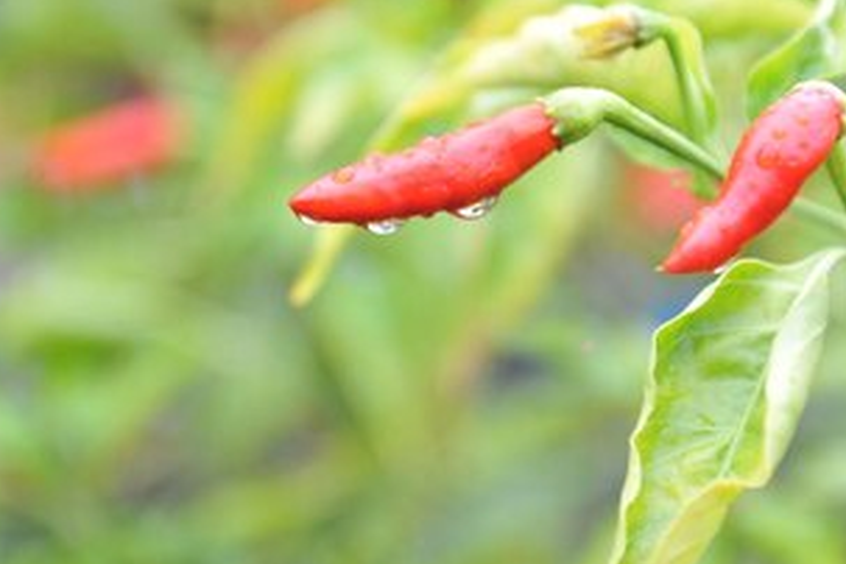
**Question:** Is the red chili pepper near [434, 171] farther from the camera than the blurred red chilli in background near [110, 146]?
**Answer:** no

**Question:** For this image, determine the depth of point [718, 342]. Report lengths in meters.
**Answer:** 0.348

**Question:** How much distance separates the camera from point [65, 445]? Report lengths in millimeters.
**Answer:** 553

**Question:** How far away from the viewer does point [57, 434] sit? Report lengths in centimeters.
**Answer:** 55.6

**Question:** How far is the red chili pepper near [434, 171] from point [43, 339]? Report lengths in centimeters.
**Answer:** 23.2

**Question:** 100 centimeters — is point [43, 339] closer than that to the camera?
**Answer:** yes

